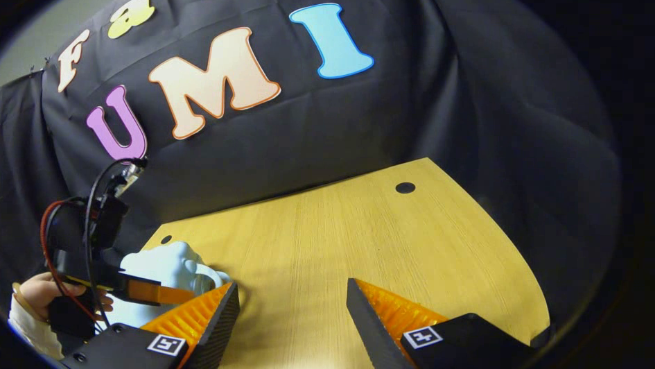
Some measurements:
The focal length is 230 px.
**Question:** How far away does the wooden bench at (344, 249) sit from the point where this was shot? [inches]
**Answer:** Around 18.8 in

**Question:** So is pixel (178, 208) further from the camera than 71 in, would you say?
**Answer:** No

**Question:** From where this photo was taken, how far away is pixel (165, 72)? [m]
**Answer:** Around 0.492 m

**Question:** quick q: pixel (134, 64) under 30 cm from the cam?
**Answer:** No

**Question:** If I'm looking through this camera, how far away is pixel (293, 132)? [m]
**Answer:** Around 0.657 m

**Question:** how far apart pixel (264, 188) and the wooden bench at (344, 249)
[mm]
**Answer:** Around 402 mm

